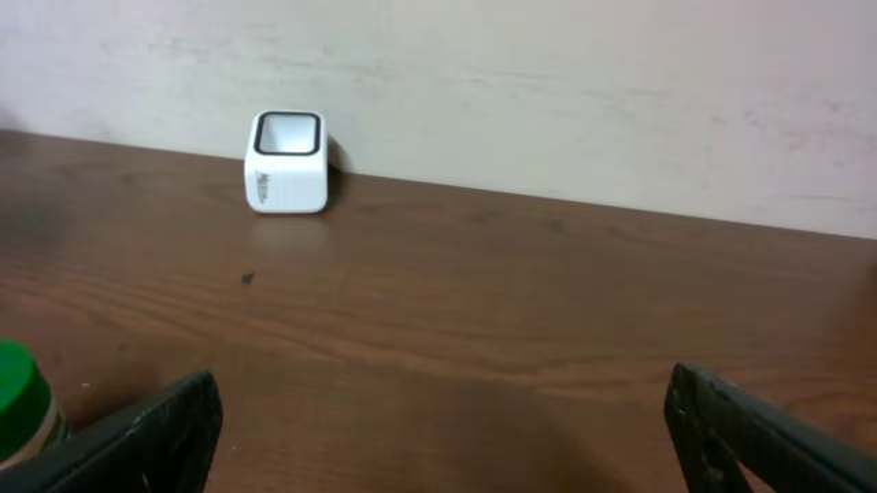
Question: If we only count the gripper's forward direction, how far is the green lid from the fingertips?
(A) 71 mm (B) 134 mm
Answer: (A) 71 mm

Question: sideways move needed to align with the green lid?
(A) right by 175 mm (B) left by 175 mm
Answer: (B) left by 175 mm

